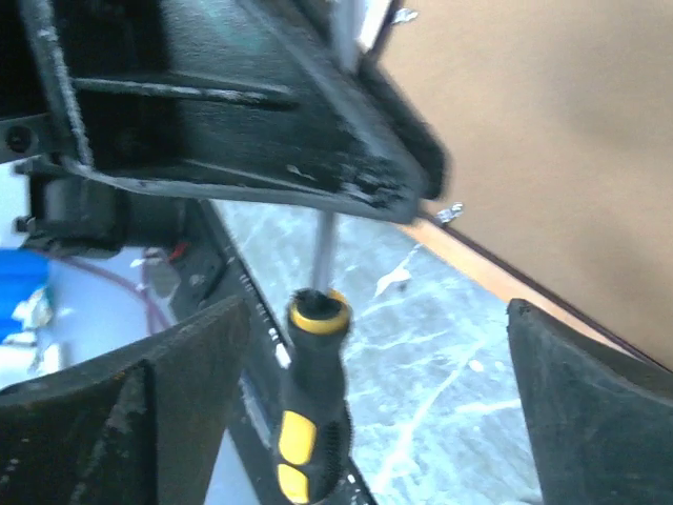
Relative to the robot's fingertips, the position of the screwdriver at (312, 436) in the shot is lower.
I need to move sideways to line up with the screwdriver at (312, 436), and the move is 2.2 cm left.
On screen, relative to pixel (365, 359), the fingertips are higher.
